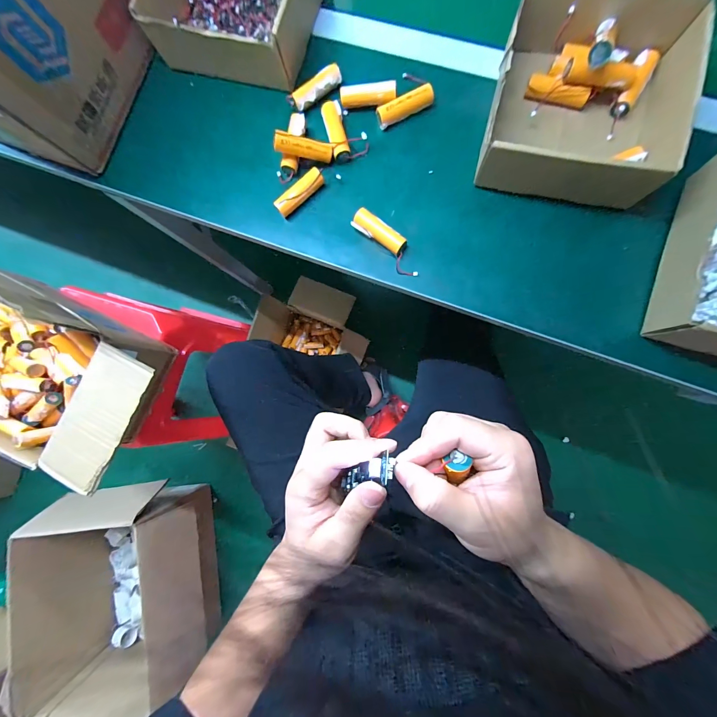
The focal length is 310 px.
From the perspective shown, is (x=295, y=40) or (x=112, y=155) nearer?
(x=295, y=40)

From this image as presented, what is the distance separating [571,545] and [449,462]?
0.124 meters

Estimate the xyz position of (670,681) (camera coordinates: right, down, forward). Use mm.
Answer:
(266, 275, 265)

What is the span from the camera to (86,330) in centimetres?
44.9

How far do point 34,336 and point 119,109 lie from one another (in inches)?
14.87

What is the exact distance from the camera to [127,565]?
3.818 feet

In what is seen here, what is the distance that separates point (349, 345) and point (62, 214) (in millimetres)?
1507

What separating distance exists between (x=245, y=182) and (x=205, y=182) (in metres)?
0.059

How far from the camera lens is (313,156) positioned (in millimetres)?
397

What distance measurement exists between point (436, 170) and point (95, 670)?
1670mm

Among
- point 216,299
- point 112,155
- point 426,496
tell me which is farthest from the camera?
point 216,299

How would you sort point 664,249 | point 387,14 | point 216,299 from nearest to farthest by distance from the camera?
1. point 664,249
2. point 387,14
3. point 216,299

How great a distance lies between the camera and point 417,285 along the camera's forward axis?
0.396m

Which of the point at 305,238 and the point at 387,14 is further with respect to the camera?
the point at 387,14

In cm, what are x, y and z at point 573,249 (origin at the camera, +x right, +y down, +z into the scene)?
(26.9, -13.6, 38.9)

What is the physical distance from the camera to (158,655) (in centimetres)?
84.2

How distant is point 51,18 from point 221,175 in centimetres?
20.7

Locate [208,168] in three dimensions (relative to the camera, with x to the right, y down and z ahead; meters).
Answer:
(-0.217, -0.276, 0.450)

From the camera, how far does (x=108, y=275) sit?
54.76 inches

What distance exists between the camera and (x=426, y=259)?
15.74 inches

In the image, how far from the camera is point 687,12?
13.14 inches

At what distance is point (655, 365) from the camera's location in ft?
1.155
